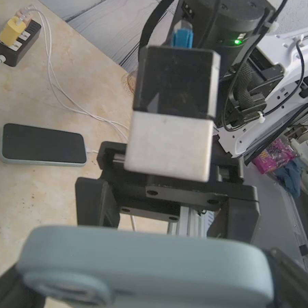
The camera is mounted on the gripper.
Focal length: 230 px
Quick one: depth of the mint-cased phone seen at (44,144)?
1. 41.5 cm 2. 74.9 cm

1

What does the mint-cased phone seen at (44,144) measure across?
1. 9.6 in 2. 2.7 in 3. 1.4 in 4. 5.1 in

2

